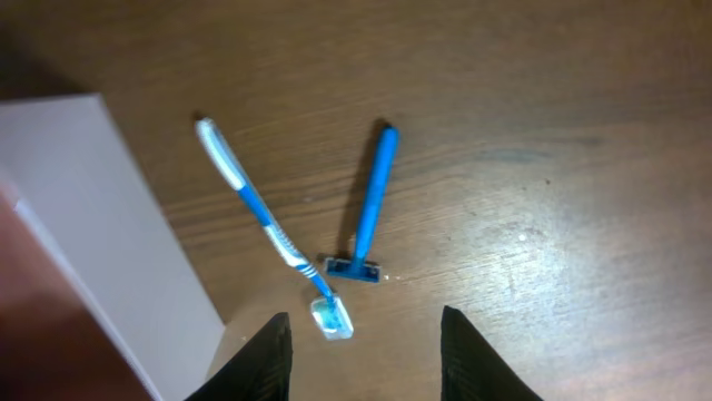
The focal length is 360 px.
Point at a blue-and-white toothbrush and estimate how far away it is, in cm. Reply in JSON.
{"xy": [329, 313], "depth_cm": 28.3}
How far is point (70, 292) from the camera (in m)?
0.27
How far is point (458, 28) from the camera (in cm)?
22.4
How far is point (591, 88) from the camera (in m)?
0.24
